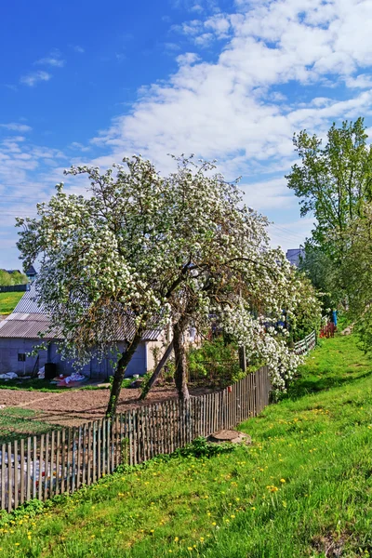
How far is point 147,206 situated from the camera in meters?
11.0

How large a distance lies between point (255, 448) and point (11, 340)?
67.1ft

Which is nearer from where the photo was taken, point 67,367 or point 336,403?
point 336,403

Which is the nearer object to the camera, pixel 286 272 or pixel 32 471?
pixel 32 471

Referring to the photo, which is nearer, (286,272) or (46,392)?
(286,272)

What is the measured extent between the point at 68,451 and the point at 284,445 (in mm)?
4507

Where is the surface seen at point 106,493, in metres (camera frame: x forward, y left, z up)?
(7.92, 1.44, -3.88)

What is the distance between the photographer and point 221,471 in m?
8.23

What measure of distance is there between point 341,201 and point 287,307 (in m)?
23.4

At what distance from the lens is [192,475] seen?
8336 millimetres

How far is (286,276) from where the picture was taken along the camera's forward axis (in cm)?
1238

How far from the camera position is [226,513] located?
5824 millimetres

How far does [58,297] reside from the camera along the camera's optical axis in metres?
10.6

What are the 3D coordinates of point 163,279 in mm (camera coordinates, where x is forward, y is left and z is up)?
(11008, 574, -12)

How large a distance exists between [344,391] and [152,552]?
38.8 ft

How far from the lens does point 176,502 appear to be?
6996 millimetres

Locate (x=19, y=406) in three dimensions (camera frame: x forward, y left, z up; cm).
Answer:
(1714, 651, -501)

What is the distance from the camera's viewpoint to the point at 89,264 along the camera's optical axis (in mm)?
9281

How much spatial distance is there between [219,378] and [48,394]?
7904 mm

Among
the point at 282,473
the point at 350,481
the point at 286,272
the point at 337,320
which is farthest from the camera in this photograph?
the point at 337,320

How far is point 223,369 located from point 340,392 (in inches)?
254

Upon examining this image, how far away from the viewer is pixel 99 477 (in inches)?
354

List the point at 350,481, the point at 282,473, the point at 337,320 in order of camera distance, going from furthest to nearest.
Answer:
the point at 337,320 → the point at 282,473 → the point at 350,481
